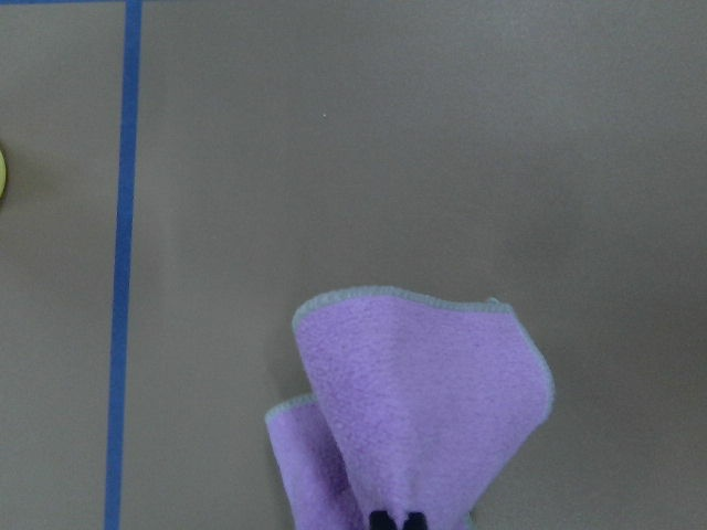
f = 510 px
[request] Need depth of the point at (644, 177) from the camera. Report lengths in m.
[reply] 0.262
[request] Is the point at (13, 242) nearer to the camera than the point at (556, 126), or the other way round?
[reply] point at (556, 126)
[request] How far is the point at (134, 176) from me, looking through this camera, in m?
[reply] 0.300
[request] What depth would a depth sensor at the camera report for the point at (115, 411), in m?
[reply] 0.304
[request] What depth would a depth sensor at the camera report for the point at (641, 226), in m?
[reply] 0.262
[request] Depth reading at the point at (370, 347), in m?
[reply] 0.185
